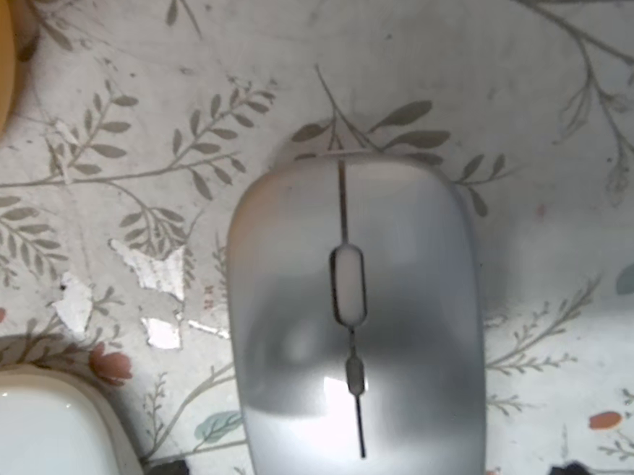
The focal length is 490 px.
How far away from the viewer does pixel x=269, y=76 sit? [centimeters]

11.2

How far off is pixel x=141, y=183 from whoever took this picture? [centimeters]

12.6

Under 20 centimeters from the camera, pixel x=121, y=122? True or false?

true

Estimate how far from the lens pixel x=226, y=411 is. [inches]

5.8

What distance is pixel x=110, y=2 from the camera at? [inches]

4.4

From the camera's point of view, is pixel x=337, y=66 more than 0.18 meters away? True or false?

false

